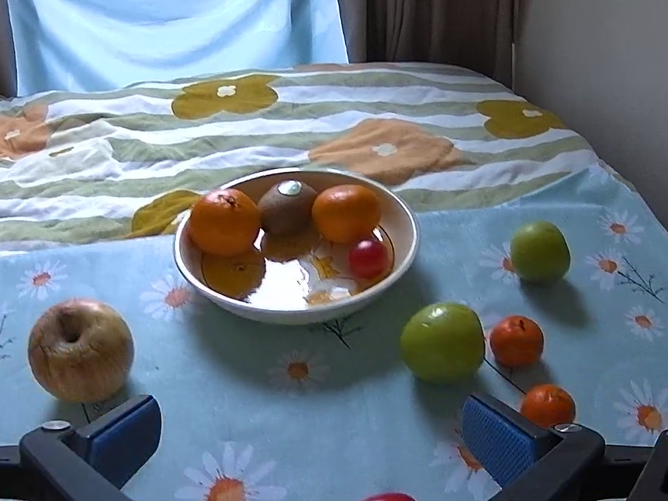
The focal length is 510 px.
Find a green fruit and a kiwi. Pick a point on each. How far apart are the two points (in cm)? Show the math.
Green fruit: at (442, 343), depth: about 30.8 cm
Kiwi: at (286, 204), depth: about 43.5 cm
Gap across the image: about 14.7 cm
Depth gap = 43.5 - 30.8 = 12.7 cm
Straight-line distance = sqrt(gap across the image^2 + depth gap^2) = sqrt(14.7^2 + 12.7^2) = 19.4 cm
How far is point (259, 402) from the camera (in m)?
0.328
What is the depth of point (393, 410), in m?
0.319
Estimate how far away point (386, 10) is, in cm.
143.6
